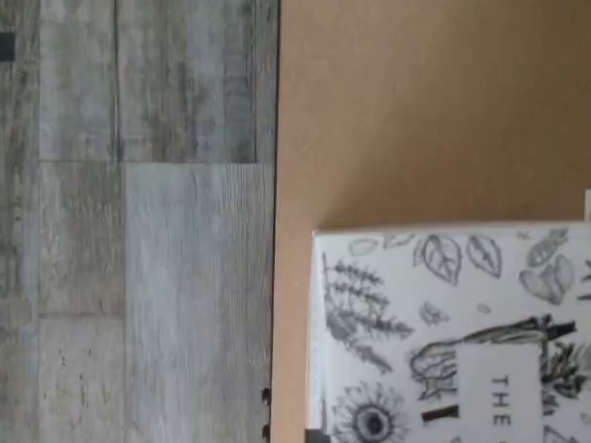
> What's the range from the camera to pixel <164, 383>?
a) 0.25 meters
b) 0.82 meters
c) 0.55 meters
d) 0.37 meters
d
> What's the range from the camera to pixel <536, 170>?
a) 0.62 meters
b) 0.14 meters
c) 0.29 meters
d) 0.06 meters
c
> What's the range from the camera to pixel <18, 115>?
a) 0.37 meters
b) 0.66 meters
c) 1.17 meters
a
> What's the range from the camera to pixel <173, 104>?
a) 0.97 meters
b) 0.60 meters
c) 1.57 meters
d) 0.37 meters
d
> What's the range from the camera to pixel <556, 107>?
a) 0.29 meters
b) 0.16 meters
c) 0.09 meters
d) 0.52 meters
a
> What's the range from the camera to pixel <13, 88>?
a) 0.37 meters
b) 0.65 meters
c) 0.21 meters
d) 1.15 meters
a
